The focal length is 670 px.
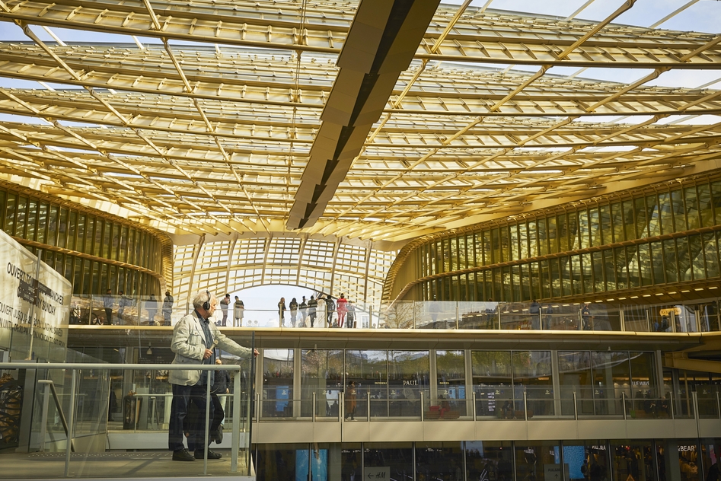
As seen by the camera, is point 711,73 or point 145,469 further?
point 711,73

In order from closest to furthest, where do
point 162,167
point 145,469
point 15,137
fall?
point 145,469 → point 15,137 → point 162,167

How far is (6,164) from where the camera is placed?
30.4 metres

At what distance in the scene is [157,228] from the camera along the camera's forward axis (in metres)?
45.4

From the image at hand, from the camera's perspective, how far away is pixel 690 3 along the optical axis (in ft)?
59.8

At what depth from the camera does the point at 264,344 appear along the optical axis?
31.5m

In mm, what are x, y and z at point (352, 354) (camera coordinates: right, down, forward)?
(-371, 5544, 32880)

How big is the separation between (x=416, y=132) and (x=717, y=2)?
396 inches

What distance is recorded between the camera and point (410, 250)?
5405 cm

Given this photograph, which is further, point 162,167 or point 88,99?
point 162,167

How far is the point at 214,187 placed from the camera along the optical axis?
35.9 m

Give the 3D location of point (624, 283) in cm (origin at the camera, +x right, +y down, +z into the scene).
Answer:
(1447, 236, 3703)

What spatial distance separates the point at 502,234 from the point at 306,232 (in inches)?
534

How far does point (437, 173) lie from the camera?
31495 mm

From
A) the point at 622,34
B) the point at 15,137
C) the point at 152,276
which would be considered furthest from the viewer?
the point at 152,276

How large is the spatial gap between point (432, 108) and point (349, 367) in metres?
15.6

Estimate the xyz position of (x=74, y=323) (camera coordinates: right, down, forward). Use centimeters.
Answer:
(-1161, 338, 2732)

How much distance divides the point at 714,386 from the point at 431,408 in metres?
12.2

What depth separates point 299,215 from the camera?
29.4 metres

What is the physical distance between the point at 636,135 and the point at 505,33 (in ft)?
41.4

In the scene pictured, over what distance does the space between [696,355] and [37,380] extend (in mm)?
36127

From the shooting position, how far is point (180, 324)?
25.9 feet

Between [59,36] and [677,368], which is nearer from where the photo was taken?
[59,36]
